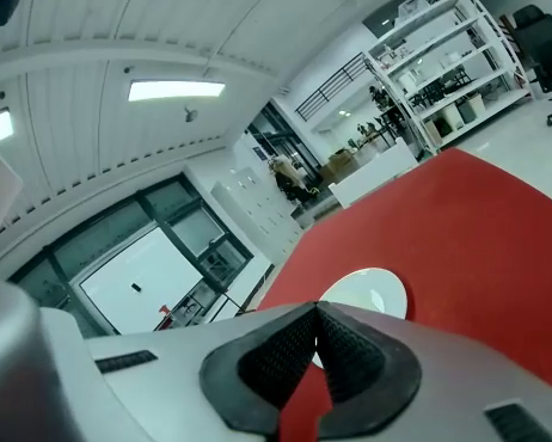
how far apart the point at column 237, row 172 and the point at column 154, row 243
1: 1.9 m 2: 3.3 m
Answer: 1
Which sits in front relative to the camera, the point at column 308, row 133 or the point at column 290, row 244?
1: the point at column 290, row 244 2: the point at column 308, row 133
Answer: 1
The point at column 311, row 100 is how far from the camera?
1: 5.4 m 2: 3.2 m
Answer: 1
